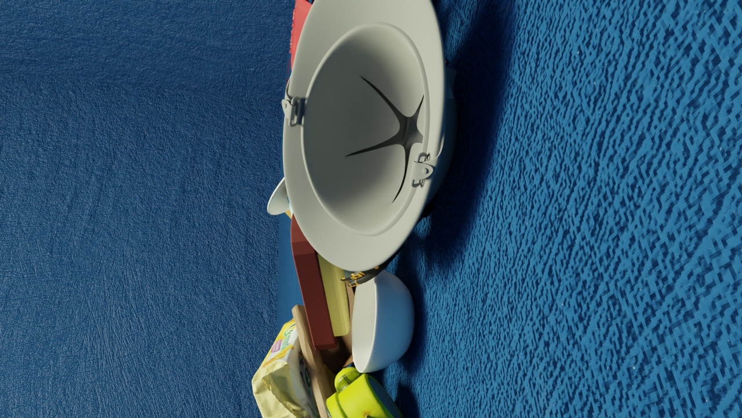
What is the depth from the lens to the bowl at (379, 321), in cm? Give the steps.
Edge pixels: (383, 270), (382, 369)
True size parallel to the image plane ≈ 10.8 cm
Apparent size = √((383 − 382)² + (369 − 270)²) = 99 px
Focal length ≈ 530 px
Depth = focal length × true size ÷ apparent size = 530 × 10.8 ÷ 99 = 57.8 cm
